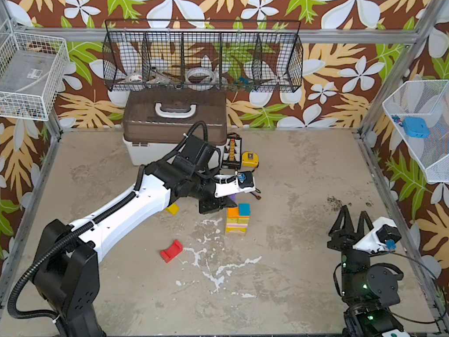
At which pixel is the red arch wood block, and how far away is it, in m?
(168, 255), 0.898 m
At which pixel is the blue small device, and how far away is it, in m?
(414, 127), 0.874 m
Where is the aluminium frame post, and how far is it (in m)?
(372, 114), 1.194 m
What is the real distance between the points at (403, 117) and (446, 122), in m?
0.097
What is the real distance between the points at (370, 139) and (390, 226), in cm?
72.2
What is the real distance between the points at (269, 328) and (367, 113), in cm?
85.8
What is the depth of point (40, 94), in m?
0.775
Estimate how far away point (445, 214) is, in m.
0.864
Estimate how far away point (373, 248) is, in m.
0.663
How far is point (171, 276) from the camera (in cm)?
89.2
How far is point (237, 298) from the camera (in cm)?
84.6
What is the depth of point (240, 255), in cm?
92.1
